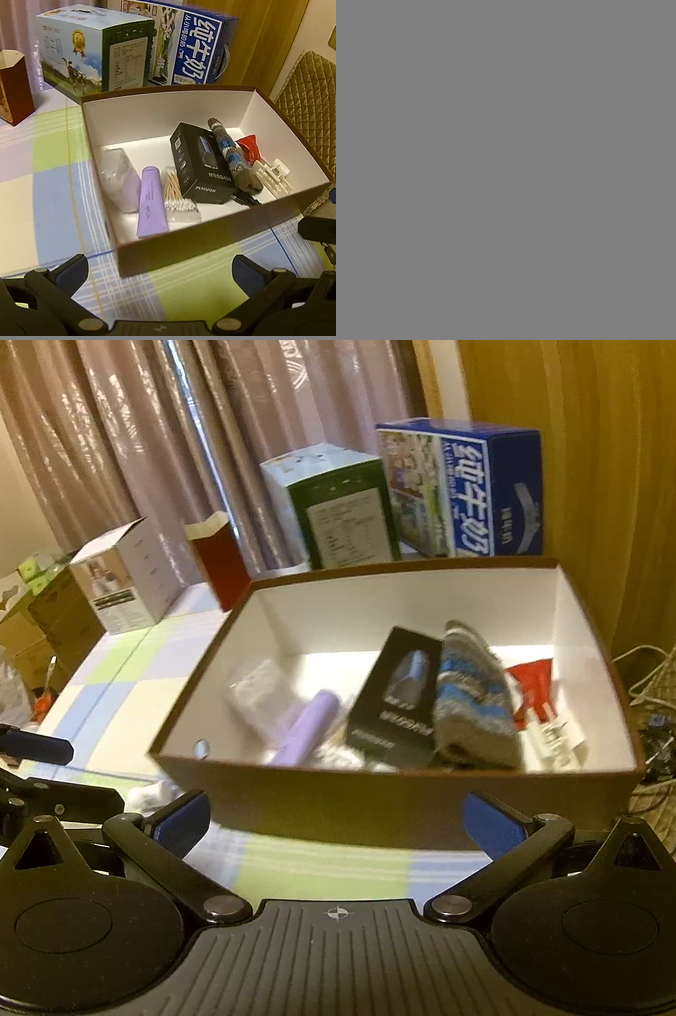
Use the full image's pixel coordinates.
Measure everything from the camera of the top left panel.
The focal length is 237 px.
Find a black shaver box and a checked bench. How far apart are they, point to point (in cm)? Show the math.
Black shaver box: at (199, 167), depth ≈ 34.2 cm
Checked bench: at (9, 189), depth ≈ 34.6 cm
Offset across the image ≈ 32.0 cm
Depth offset = 34.6 − 34.2 = 0.4 cm
Straight-line distance = √(offset across the image² + depth offset²) = √(32.0² + 0.4²) = 32.0 cm
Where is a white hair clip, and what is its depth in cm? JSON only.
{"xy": [274, 175], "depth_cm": 37.9}
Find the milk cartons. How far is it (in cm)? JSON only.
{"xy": [188, 50], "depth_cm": 44.2}
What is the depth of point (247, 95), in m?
0.42
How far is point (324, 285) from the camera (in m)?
0.07
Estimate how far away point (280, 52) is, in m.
0.68
